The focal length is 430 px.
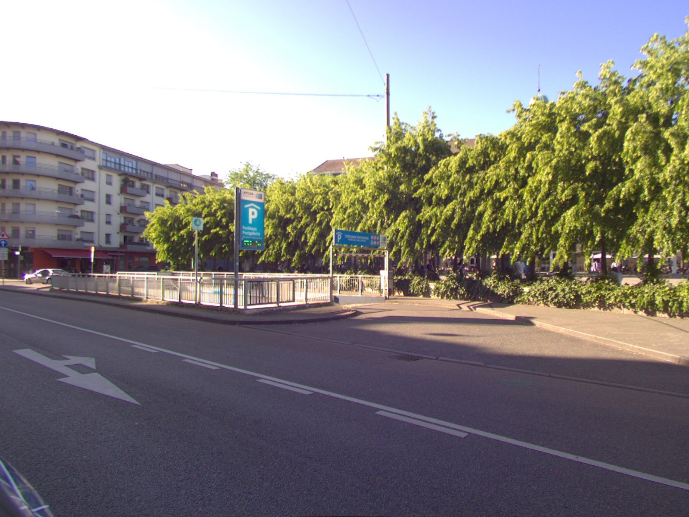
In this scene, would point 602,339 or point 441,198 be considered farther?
point 441,198

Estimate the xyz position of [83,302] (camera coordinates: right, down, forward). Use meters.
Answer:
(-11.83, 1.96, 19.56)

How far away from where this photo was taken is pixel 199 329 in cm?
1105

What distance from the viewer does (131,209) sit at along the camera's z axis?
64875 mm

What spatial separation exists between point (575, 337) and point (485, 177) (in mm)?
7073

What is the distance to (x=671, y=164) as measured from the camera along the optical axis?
10315mm

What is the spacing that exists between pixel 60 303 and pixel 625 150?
2187 cm

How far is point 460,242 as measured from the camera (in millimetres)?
17329

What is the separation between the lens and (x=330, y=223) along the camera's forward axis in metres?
26.4

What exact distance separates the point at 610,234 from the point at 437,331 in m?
6.21

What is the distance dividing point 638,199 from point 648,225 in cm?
131

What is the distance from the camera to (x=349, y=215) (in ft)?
78.2

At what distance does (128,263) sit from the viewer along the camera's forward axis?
6600 cm

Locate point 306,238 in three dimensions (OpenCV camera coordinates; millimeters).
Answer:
(-2408, -1221, 27649)

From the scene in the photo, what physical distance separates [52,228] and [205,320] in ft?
172

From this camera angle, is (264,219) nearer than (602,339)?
No

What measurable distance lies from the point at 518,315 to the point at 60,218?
6024 cm

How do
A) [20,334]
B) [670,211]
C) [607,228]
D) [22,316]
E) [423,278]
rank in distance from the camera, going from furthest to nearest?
[423,278], [22,316], [607,228], [670,211], [20,334]

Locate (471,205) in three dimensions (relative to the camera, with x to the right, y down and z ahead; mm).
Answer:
(5010, -2025, 16899)

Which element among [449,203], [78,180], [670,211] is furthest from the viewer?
[78,180]

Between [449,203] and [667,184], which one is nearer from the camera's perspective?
[667,184]

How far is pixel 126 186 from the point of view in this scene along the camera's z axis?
211 feet

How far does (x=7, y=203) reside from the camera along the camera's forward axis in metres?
51.5
